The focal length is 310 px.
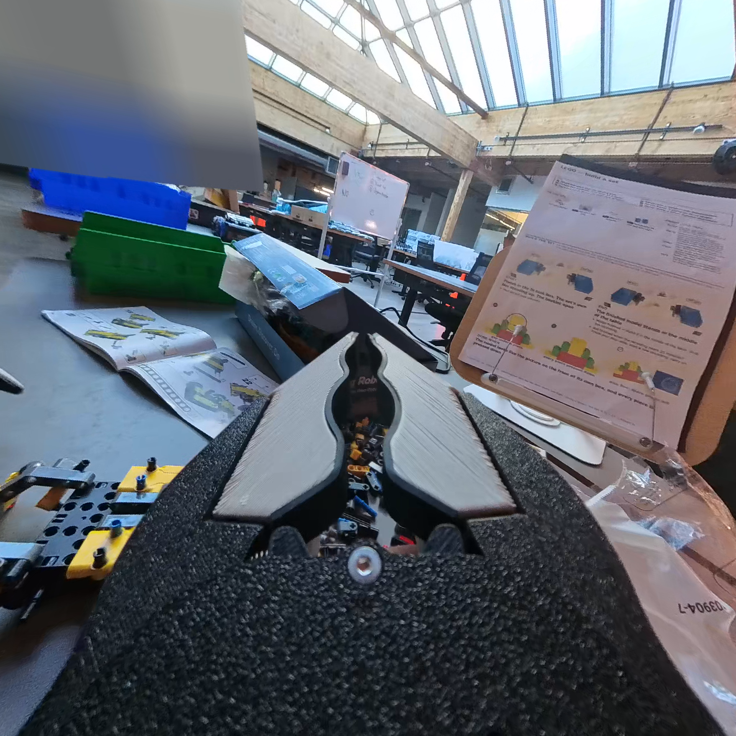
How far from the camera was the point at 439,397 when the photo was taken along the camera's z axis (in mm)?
96

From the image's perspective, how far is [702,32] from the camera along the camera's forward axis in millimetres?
4045

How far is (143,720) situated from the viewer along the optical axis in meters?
0.04

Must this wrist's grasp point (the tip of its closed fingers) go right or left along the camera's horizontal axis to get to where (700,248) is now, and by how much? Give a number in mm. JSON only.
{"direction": "right", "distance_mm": 477}

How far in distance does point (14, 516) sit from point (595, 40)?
302.97 inches

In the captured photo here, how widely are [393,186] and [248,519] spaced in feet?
12.41

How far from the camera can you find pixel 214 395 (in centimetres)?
34.9

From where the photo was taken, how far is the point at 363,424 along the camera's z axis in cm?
37.2

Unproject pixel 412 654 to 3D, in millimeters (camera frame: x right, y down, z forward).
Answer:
(6, 39, 42)

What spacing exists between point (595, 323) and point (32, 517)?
604mm

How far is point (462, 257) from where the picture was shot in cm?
480.8

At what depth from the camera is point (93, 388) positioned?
311mm

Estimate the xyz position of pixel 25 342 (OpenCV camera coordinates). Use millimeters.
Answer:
(-387, -29, 348)

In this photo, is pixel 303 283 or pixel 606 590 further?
pixel 303 283

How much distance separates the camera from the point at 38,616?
0.15 meters

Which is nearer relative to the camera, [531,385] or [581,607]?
[581,607]

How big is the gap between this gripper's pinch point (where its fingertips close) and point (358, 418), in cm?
24.0

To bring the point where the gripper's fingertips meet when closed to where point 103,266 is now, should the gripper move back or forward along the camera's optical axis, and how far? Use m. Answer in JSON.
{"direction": "forward", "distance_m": 0.344}

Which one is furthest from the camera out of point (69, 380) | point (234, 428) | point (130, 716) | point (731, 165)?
point (731, 165)

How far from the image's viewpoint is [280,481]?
0.229 feet

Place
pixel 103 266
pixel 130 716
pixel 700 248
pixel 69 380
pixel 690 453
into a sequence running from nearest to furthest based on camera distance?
pixel 130 716 → pixel 69 380 → pixel 690 453 → pixel 700 248 → pixel 103 266

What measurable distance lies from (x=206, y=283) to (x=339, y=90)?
617.3 cm

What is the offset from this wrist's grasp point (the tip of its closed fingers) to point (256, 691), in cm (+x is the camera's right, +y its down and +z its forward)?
(-1.4, 5.5, -11.4)

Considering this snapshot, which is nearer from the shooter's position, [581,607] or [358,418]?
[581,607]

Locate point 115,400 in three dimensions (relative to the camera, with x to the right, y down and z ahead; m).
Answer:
(-0.249, 0.032, 0.304)

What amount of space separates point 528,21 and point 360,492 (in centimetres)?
761.8

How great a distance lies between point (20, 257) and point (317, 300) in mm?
3605
